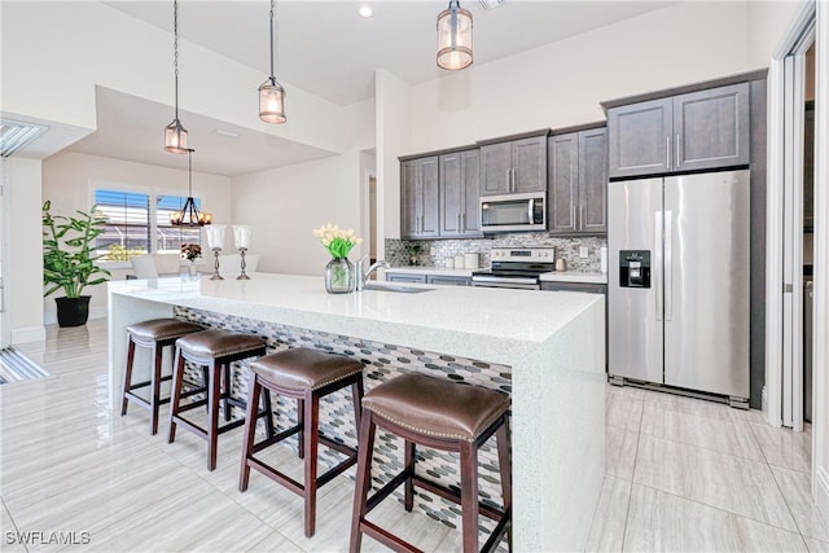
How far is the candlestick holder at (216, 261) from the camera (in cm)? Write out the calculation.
Endpoints: (216, 247), (216, 280)
Actual span ≈ 23.3 cm
Apparent span = 280 − 247 = 33 px
Focal length ≈ 390 px
Distance = focal length × actual span ÷ apparent span = 390 × 23.3 ÷ 33 = 275.4 cm
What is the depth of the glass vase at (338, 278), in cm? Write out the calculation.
Endpoints: (340, 257), (340, 293)
Actual span ≈ 18.9 cm
Apparent span = 293 − 257 = 36 px
Distance = focal length × actual span ÷ apparent span = 390 × 18.9 ÷ 36 = 204.7 cm
